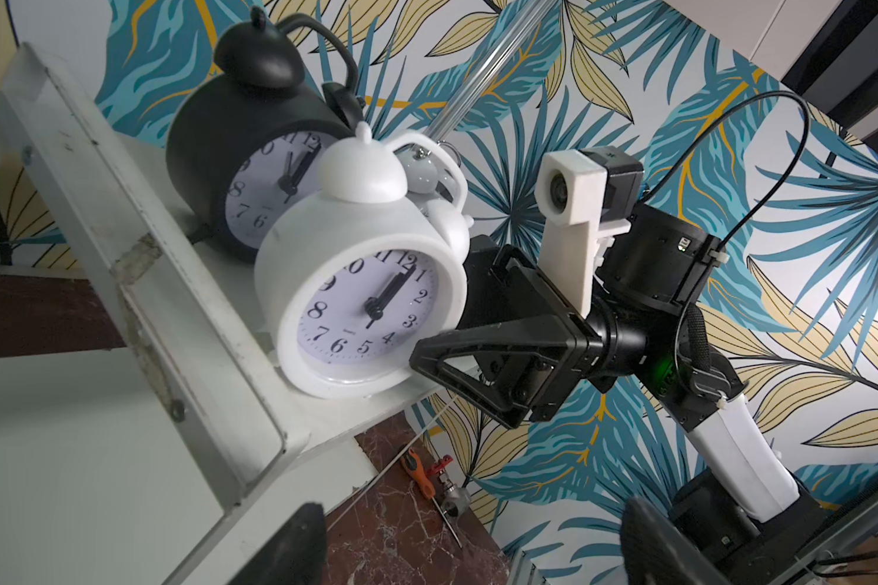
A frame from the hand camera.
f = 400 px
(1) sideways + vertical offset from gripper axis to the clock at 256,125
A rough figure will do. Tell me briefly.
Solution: 10 cm left and 7 cm up, then it's aligned.
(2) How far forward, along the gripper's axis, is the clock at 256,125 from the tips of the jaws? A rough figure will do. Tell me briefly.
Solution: The clock at 256,125 is 13 cm ahead.
